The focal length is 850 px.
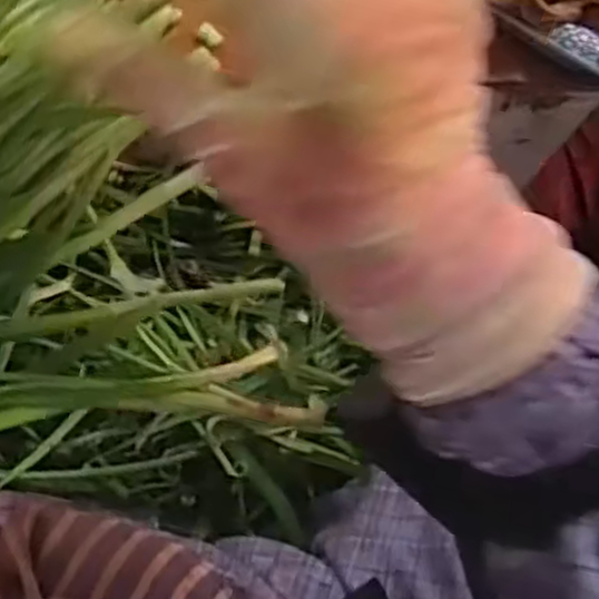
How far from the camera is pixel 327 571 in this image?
0.467 meters

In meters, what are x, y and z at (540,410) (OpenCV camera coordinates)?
(0.066, 0.030, 0.245)

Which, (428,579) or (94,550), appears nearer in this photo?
(94,550)

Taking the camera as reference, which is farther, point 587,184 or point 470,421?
point 587,184

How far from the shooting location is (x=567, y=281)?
0.249 meters

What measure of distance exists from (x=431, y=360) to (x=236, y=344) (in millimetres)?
330

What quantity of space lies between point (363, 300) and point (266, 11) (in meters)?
0.084

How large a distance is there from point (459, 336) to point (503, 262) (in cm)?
2.4

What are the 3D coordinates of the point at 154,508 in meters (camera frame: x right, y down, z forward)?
(-0.097, 0.138, 0.563)

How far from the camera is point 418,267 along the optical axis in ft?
0.775

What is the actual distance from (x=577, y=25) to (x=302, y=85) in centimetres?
41.1

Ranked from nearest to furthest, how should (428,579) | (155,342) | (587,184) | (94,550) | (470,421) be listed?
(470,421)
(94,550)
(428,579)
(155,342)
(587,184)

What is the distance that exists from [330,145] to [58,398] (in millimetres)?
131

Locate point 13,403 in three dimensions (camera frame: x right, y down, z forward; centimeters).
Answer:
(-9.4, 3.4, 27.2)

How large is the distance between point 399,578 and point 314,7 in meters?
0.321

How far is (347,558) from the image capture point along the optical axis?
46.6cm

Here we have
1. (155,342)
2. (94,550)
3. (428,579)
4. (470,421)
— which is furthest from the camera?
(155,342)

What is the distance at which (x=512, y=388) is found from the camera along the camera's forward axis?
0.803 feet

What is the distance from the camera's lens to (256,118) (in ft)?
0.713

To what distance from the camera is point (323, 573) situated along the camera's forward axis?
1.524 feet

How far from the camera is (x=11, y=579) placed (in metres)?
0.345

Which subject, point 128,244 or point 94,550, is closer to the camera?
point 94,550

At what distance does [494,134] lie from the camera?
0.630m
